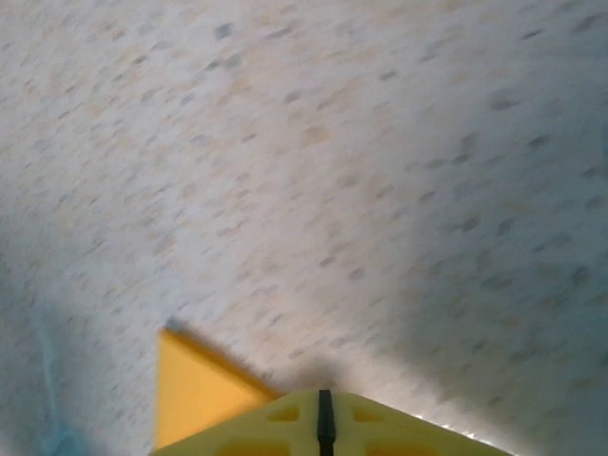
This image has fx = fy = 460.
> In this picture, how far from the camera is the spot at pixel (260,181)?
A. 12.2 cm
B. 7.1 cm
A
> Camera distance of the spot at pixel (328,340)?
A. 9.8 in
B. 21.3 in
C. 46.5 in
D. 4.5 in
D
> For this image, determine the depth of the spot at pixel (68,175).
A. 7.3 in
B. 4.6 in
A
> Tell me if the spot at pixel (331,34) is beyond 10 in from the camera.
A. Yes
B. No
B
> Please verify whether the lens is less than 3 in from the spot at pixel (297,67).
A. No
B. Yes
A
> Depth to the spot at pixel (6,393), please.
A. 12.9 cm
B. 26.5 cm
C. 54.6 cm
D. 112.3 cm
B
